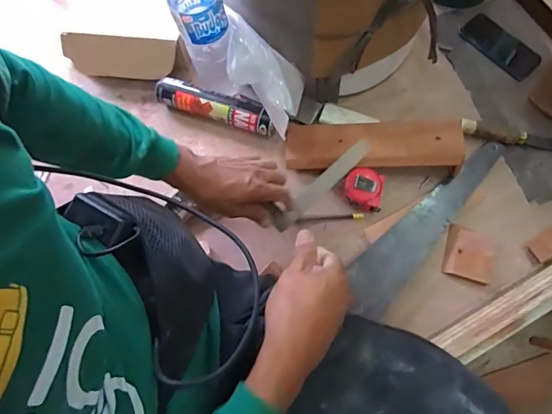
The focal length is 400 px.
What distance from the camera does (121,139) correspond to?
17.78 inches

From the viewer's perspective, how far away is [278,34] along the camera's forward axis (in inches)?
22.51

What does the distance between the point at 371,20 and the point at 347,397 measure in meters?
0.47

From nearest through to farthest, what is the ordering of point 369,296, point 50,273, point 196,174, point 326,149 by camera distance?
point 50,273 < point 196,174 < point 369,296 < point 326,149

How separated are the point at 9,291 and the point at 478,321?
54.9 cm

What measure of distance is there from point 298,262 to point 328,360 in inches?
4.68

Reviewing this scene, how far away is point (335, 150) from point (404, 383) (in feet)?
1.18

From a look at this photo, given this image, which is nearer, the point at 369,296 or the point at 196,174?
the point at 196,174

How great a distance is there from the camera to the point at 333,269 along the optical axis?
0.42m

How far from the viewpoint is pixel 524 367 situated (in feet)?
2.80

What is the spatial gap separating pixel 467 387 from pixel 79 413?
0.40 m

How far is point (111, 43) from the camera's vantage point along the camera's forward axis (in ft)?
2.29

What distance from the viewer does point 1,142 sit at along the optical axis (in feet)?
0.70

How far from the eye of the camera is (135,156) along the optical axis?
46.5 cm

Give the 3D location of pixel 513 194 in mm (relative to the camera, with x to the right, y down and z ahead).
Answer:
(395, -21, 630)

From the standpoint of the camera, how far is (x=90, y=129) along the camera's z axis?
1.413 ft

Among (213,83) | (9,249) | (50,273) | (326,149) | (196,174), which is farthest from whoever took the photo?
(213,83)

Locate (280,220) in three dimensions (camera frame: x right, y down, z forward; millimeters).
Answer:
(10, 19, 623)

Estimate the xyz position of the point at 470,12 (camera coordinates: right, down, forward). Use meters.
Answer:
(0.397, -0.396, 0.756)

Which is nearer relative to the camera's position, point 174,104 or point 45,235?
point 45,235

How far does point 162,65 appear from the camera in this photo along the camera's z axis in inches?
27.69

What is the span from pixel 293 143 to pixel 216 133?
140mm

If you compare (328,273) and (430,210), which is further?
(430,210)
